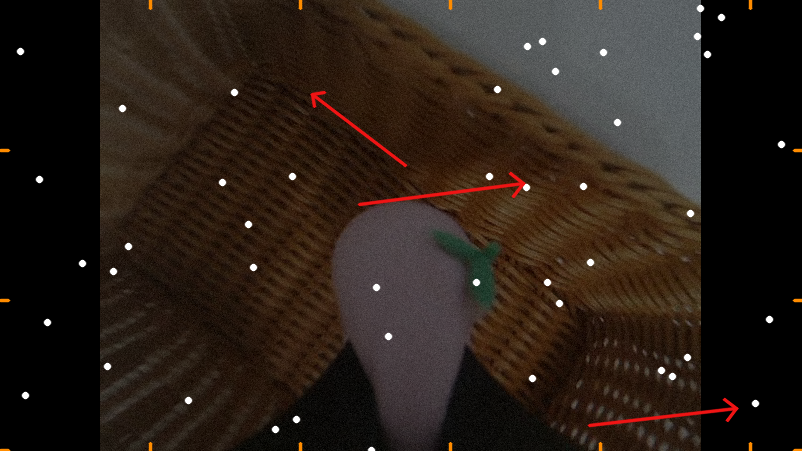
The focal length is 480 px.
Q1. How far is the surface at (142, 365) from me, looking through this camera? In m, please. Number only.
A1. 0.094

